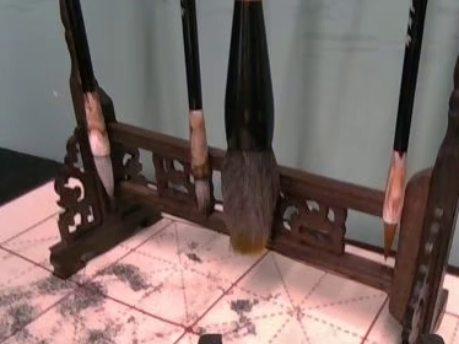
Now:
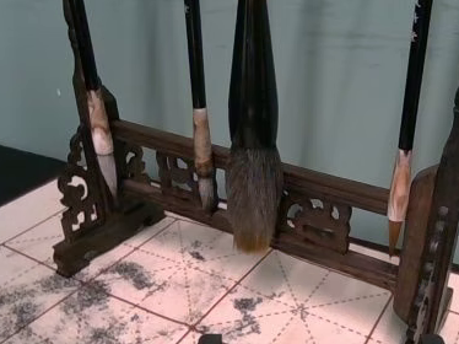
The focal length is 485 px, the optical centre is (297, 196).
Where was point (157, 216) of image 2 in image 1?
[154, 218]
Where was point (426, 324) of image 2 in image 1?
[421, 326]
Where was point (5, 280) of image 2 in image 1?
[1, 282]
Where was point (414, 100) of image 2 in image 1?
[408, 102]
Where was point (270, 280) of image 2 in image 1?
[267, 282]
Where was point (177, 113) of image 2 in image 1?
[174, 115]
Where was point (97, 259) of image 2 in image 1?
[94, 261]
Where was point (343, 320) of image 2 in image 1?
[338, 321]
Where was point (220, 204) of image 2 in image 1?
[216, 206]
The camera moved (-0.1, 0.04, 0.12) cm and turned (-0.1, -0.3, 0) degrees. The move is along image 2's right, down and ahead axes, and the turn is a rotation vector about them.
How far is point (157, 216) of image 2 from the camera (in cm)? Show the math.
In image 1: (154, 218)
Lens distortion: small
Corrected for the turn = (154, 218) rotated by (0.1, 0.3, 0) degrees = (157, 217)
Disparity in y = 217 - 216 = 1 px, too small to triangulate
Depth ~ 42.4 cm
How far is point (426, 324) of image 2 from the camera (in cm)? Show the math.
In image 1: (421, 326)
Lens distortion: small
Corrected for the turn = (421, 326) rotated by (0.1, 0.3, 0) degrees = (424, 325)
Disparity in x = 424 - 426 = -2 px, too small to triangulate
Depth ~ 25.1 cm
